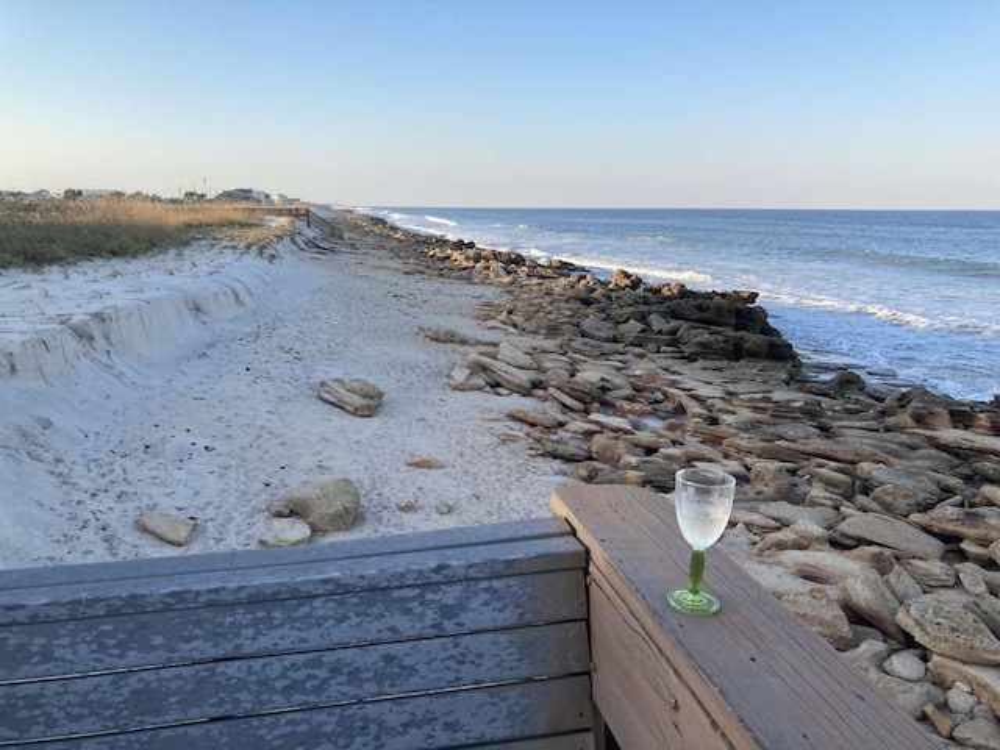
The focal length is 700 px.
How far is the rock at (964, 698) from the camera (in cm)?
316.4
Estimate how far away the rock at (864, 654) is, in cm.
350.2
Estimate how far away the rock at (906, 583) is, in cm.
421.9
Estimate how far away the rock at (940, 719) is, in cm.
307.2
